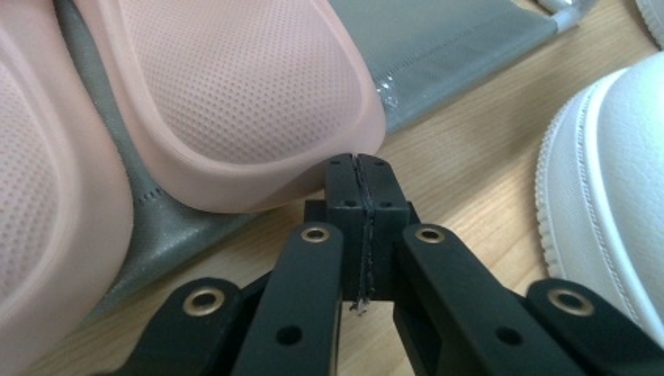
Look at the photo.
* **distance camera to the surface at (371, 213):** 8 cm
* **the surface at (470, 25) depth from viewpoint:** 19 cm
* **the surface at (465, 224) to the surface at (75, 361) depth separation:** 4 cm
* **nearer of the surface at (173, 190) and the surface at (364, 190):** The surface at (364, 190)
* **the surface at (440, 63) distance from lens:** 18 cm
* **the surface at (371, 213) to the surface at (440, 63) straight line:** 13 cm
